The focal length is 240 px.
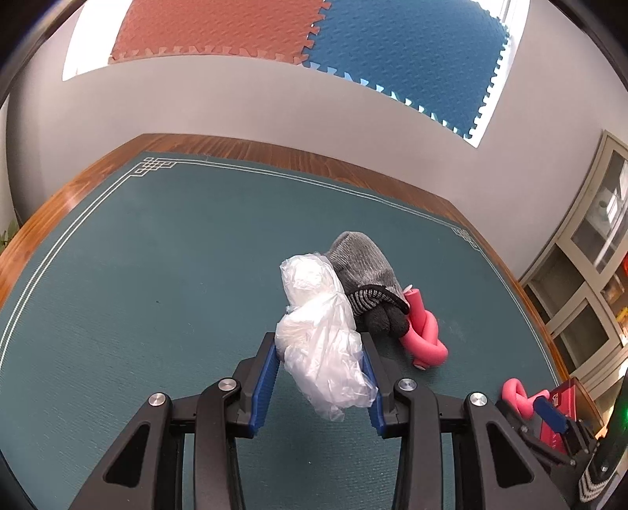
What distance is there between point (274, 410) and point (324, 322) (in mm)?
79

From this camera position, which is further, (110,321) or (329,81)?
(329,81)

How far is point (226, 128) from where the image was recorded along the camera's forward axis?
505mm

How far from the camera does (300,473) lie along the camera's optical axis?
0.353ft

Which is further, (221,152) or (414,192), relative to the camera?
(414,192)

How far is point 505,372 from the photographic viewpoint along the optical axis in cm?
21.4

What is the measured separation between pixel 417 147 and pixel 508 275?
0.436 meters

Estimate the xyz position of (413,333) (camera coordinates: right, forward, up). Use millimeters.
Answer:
(81, 187, -49)

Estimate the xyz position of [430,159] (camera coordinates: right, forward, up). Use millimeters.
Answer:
(350, 621, 355)

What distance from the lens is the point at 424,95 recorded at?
0.495m

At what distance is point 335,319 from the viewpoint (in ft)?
0.345

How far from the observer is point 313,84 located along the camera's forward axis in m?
0.460

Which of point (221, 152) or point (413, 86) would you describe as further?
point (413, 86)

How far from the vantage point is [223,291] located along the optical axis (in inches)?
7.47

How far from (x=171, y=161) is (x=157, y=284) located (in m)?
0.297

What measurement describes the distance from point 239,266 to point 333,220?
0.164 m

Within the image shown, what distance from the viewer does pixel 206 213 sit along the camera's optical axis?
25.8 centimetres
